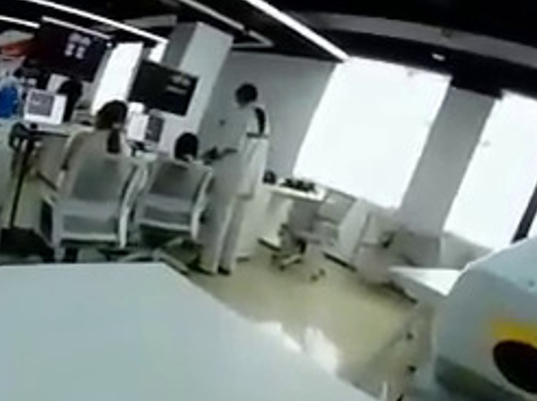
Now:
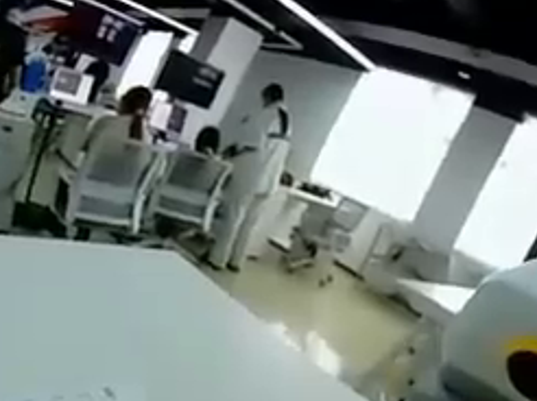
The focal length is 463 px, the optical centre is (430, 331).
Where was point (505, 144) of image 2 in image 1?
[485, 123]
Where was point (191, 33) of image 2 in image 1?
[160, 42]
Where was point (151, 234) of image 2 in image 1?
[139, 246]
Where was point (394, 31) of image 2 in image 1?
[363, 20]
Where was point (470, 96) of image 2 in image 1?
[446, 78]
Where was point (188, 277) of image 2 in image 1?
[178, 289]
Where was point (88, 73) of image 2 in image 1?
[60, 92]
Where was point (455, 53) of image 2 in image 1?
[427, 36]
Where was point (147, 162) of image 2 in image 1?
[128, 175]
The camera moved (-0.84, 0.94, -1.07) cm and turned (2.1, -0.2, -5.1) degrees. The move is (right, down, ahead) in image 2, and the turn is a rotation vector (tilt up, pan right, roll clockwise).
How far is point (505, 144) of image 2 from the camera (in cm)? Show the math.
Same point in image 1: (485, 123)
Lens distortion: too large to triangulate
Depth by eye ≈ 505.0 cm
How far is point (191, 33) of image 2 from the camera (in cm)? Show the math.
Same point in image 1: (160, 42)
Lens distortion: too large to triangulate
Depth by eye ≈ 517.6 cm
